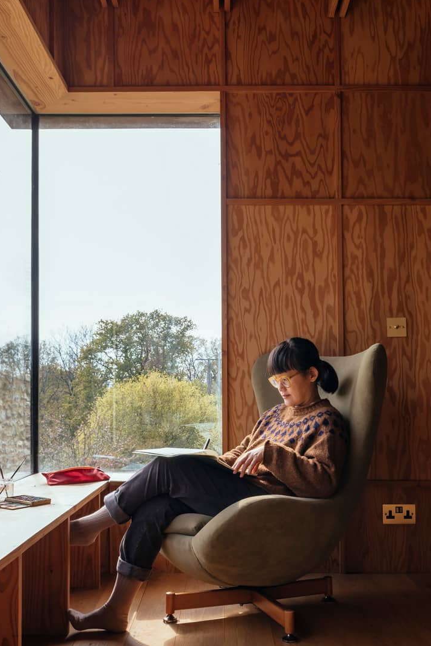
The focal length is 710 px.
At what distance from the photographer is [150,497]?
277 cm

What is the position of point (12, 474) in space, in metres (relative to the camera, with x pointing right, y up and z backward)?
(-0.89, -0.67, -3.20)

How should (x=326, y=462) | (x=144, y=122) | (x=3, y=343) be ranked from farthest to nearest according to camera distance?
(x=144, y=122) → (x=3, y=343) → (x=326, y=462)

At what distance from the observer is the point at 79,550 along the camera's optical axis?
3.23 meters

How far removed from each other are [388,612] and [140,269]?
6.71ft

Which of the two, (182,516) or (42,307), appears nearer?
(182,516)

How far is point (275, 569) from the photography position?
8.49ft

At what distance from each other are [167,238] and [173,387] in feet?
2.63

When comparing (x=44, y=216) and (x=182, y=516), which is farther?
(x=44, y=216)

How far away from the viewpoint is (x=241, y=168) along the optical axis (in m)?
3.57

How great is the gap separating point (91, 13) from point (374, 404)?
241 cm

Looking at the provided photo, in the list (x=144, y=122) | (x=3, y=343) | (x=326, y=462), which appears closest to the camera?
(x=326, y=462)

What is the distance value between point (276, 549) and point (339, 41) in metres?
2.50

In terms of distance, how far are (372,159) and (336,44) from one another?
0.62m

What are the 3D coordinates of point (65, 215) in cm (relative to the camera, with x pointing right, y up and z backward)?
(-81, 59, -385)

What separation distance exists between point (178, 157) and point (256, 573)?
2.24 metres

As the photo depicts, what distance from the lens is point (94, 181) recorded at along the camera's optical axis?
12.7 feet

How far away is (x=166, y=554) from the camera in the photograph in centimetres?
275

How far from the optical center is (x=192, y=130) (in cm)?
389

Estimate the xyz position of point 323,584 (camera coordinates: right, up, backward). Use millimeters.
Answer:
(443, -1071, -2992)

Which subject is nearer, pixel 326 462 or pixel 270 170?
pixel 326 462

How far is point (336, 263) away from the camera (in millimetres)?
3531

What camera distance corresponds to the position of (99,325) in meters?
3.84
